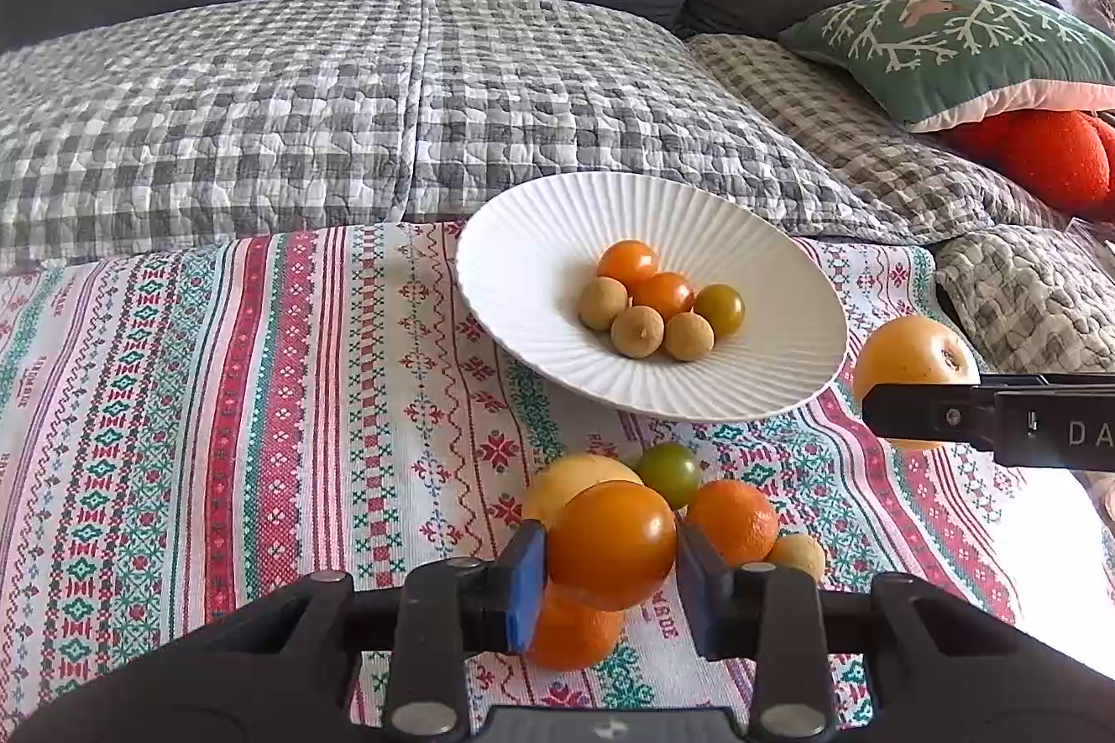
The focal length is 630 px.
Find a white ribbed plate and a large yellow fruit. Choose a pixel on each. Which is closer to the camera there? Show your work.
White ribbed plate: pixel (528, 252), depth: about 33.6 cm
Large yellow fruit: pixel (542, 494), depth: about 23.0 cm
Comparison: 23.0 < 33.6
Answer: large yellow fruit
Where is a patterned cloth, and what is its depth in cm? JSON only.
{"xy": [188, 430], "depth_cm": 23.5}
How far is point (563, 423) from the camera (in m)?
0.293
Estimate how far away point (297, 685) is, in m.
0.061
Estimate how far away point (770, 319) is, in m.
0.344
